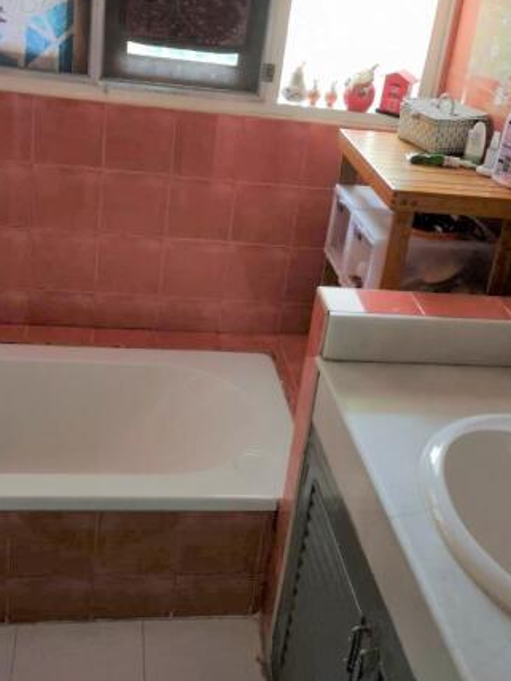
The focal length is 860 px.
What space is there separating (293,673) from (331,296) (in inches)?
32.7

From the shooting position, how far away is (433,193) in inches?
76.9

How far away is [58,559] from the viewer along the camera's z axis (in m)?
2.13

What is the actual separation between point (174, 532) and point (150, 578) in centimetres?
16

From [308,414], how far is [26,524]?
2.42ft

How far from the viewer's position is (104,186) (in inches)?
102

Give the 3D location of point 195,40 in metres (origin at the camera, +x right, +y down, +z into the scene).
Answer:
(-0.18, -0.88, 2.50)

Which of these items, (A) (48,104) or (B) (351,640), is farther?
(A) (48,104)

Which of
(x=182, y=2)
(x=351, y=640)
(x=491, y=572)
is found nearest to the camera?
(x=491, y=572)

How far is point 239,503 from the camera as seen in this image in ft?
6.94

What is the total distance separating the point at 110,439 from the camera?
2663 millimetres

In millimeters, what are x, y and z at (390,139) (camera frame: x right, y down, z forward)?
(383, -570, 2410)

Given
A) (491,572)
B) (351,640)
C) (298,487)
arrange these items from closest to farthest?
(491,572) < (351,640) < (298,487)

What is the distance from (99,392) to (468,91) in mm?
1416

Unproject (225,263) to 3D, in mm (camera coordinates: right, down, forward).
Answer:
(-97, -250, 2779)

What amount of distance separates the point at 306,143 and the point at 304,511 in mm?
1260

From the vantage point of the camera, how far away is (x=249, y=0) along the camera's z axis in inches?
98.1

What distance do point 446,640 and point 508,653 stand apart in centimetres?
8

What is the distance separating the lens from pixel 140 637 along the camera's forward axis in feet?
7.30

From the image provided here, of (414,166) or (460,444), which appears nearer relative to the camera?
(460,444)

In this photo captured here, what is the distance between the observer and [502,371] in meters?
1.80

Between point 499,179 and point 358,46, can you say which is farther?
point 358,46

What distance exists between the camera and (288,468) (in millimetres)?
2047
